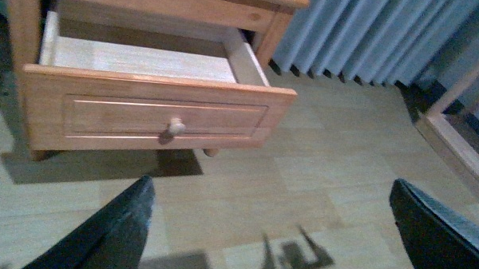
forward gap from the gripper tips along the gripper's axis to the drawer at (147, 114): 31.5cm
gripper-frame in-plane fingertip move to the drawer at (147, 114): 14.0cm left, 14.4cm down
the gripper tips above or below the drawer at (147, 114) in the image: below
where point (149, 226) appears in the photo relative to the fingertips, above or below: below
